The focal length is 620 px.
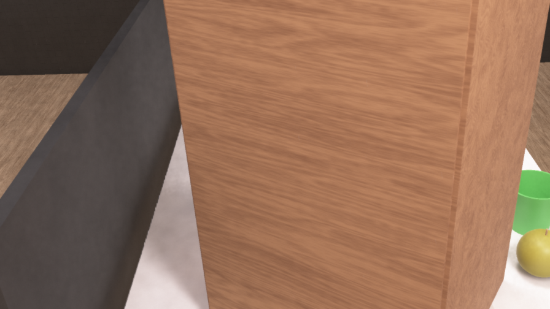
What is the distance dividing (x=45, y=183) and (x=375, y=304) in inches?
15.06

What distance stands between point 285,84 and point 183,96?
139 millimetres

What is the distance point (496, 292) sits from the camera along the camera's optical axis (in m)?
0.853

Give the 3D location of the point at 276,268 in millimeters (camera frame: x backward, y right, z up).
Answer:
(-715, 2, -131)

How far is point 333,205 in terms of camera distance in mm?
620

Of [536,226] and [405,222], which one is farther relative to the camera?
[536,226]

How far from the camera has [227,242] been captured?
74.5cm

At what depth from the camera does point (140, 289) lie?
2.979 ft

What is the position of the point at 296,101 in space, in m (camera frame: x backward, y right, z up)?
(-0.586, 0.021, 0.050)

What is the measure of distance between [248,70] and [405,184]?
18.5 cm

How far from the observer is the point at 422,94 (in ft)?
1.671

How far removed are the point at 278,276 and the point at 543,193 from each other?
0.503m

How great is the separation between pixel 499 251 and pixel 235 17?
464mm

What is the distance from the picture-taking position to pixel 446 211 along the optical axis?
21.56 inches

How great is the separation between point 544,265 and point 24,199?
668 mm

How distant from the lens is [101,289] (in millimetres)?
861

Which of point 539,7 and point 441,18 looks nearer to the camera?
point 441,18

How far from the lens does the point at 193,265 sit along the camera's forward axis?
948mm

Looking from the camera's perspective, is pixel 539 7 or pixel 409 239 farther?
pixel 539 7

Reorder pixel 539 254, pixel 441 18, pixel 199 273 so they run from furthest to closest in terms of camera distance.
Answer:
pixel 199 273, pixel 539 254, pixel 441 18

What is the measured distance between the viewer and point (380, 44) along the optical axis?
51.0cm

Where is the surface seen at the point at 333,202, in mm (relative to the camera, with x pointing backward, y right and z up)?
(-619, 58, -48)

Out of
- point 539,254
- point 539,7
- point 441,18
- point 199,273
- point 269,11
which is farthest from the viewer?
point 199,273
